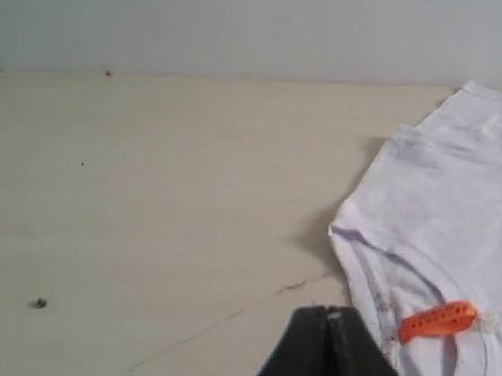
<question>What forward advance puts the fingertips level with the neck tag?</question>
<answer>about 19cm</answer>
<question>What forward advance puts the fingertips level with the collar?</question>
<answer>about 26cm</answer>
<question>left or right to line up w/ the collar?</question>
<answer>right</answer>
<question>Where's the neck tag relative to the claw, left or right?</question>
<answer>right</answer>
